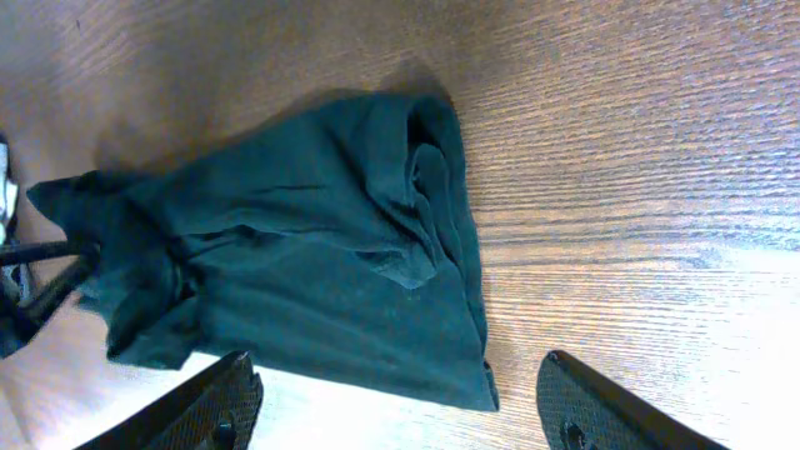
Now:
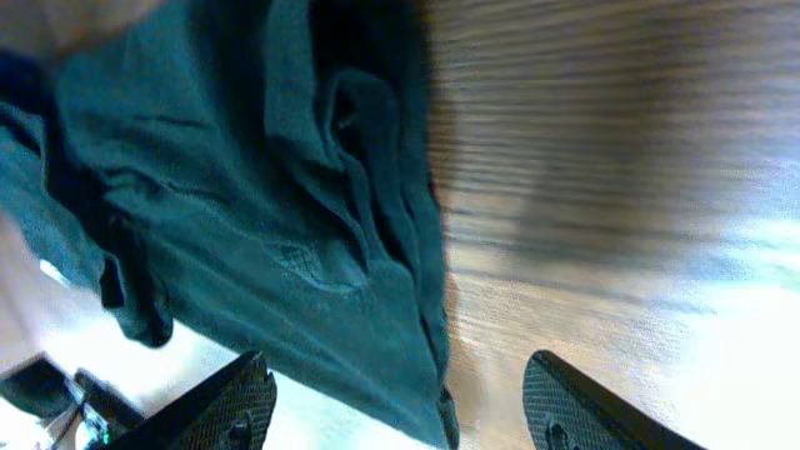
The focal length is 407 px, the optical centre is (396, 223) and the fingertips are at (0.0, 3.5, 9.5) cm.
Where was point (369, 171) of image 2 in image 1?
[431, 205]
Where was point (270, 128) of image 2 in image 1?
[373, 183]
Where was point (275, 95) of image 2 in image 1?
[376, 164]
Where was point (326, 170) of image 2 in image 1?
[404, 206]
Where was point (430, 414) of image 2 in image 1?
[479, 376]
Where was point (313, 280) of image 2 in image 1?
[399, 276]
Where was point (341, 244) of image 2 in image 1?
[420, 247]
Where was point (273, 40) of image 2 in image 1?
[373, 132]
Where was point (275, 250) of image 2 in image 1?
[374, 259]
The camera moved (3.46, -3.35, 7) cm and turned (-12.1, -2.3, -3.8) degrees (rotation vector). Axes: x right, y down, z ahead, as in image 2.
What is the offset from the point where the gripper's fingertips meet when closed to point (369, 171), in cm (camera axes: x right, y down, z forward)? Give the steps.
Match in image 1: (431, 205)
Lens distortion: small
Without the rotation = (431, 205) rotated by (12.1, 2.3, 3.8) degrees = (453, 120)
Shift in x = 453 - 369 = 84 px
Pixels from centre = 453 - 396 = 57 px
Depth = (focal length * move right - pixels from centre * move ahead) / shift = (407 * 3.46 - 57 * 7) / 84 = (1408.22 - 399) / 84 = 1009.22 / 84 = 12.0 cm
Right of the camera = (x - centre x) * depth / focal length = (369 - 396) * 12.0 / 407 = -0.8 cm
Down from the camera = (y - centre y) * depth / focal length = (171 - 223) * 12.0 / 407 = -1.5 cm
From the fingertips = (right, down, depth) - fingertips = (-0.8, -1.5, 12.0) - (0.0, 3.5, 9.5) = (-0.8, -5.0, 2.5) cm
Between the fingers? no
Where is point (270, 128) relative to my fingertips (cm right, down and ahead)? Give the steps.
Match in image 1: (373, 183)
Lens distortion: small
Without the rotation = (373, 183) rotated by (12.1, 2.3, 3.8) degrees = (395, 92)
Shift in x = 395 - 270 = 125 px
Pixels from centre = 395 - 396 = -1 px
Depth = (focal length * move right - pixels from centre * move ahead) / shift = (407 * 3.46 - (-1) * 7) / 125 = (1408.22 - (-7)) / 125 = 1415.22 / 125 = 11.3 cm
Right of the camera = (x - centre x) * depth / focal length = (270 - 396) * 11.3 / 407 = -3.5 cm
Down from the camera = (y - centre y) * depth / focal length = (128 - 223) * 11.3 / 407 = -2.6 cm
From the fingertips = (right, down, depth) - fingertips = (-3.5, -2.6, 11.3) - (0.0, 3.5, 9.5) = (-3.5, -6.1, 1.8) cm
Between the fingers? no
